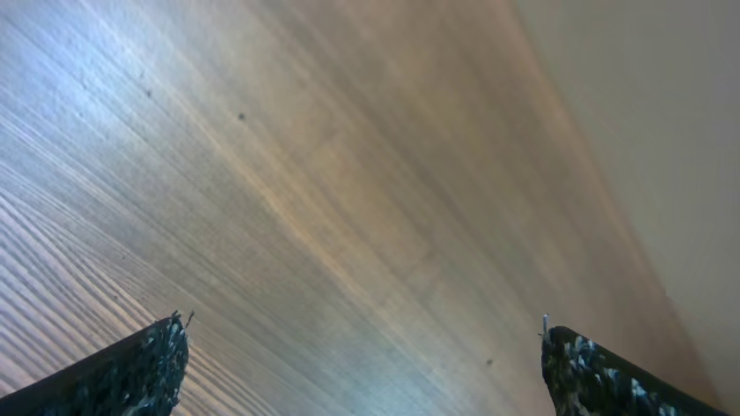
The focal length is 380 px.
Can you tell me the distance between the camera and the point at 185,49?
30.0cm

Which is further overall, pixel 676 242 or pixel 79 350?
pixel 676 242

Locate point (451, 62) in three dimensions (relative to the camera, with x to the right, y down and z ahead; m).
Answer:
(0.090, -0.164, 0.419)

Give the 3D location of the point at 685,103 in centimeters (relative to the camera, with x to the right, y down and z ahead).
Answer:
(34.3, -11.5, 40.4)

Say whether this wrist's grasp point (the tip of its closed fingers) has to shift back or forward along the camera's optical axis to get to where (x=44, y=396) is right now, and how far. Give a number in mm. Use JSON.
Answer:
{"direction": "back", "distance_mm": 38}

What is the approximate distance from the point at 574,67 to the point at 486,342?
356 mm

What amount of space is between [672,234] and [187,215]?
0.634 metres

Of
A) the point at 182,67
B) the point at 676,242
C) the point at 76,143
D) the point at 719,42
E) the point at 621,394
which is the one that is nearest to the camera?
the point at 621,394

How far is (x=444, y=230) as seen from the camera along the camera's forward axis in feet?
1.384

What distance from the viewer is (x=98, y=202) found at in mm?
277

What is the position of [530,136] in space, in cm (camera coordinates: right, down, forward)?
(20.4, -9.2, 47.9)

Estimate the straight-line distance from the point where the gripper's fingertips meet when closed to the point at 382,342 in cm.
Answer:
31.4

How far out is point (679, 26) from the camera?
0.359 meters

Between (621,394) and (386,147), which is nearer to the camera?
(621,394)

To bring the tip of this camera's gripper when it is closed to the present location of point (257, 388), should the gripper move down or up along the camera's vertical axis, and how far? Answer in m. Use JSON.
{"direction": "down", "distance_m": 0.128}

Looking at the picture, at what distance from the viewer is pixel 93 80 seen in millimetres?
273

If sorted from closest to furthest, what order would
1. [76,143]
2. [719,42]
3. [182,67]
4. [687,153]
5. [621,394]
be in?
[621,394]
[76,143]
[182,67]
[719,42]
[687,153]

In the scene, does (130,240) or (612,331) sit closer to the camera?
(130,240)

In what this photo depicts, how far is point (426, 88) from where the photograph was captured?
0.405m

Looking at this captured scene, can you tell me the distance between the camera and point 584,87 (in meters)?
0.470

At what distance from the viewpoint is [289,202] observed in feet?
1.123

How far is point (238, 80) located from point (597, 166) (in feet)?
1.635

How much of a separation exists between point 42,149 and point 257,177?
149 millimetres

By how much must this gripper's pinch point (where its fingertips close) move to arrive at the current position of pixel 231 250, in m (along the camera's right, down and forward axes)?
(-0.118, 0.002, 0.226)

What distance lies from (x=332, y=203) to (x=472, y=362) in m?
0.261

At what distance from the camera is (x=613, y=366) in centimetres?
7.2
